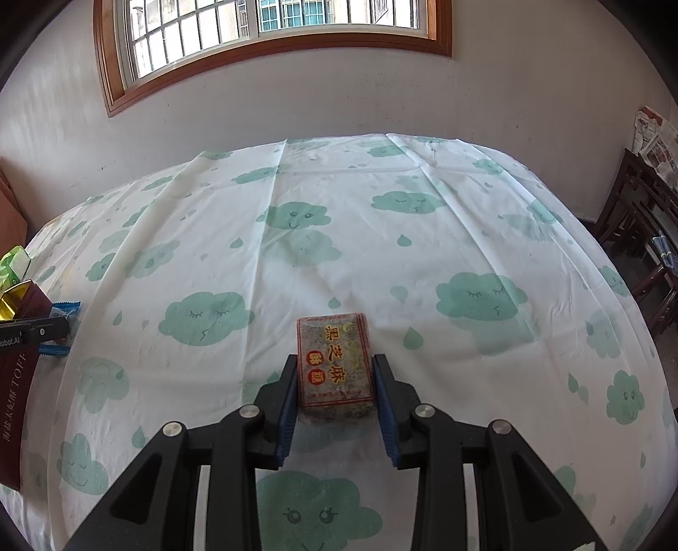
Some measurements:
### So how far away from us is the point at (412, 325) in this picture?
14.6 cm

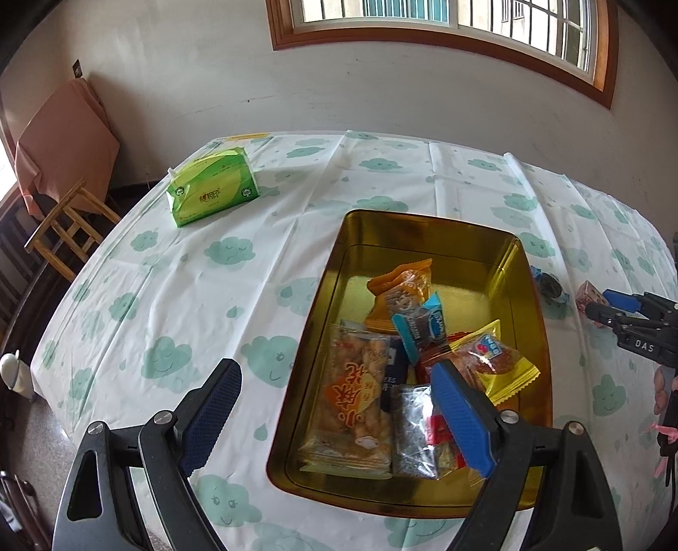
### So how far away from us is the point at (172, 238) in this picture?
33.5 cm

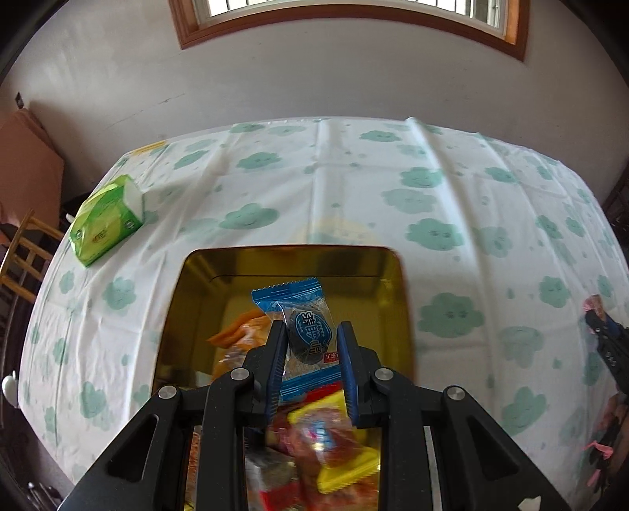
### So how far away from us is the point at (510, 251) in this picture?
22.1 cm

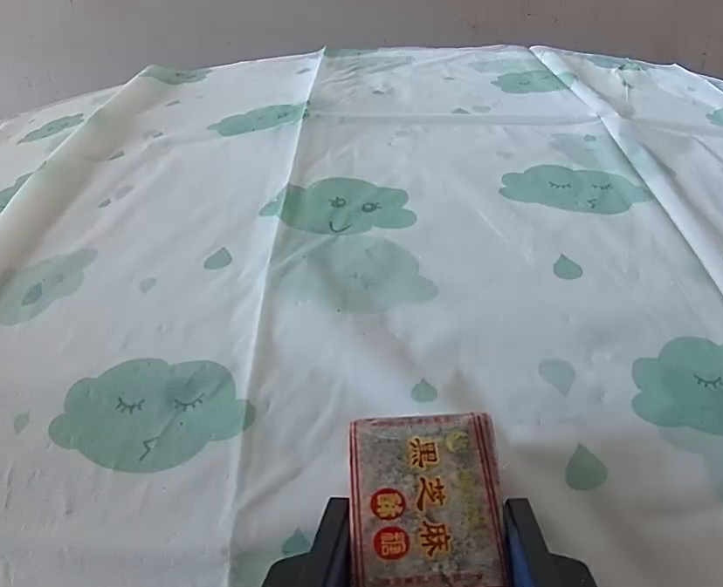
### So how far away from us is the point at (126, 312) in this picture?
19.5 cm

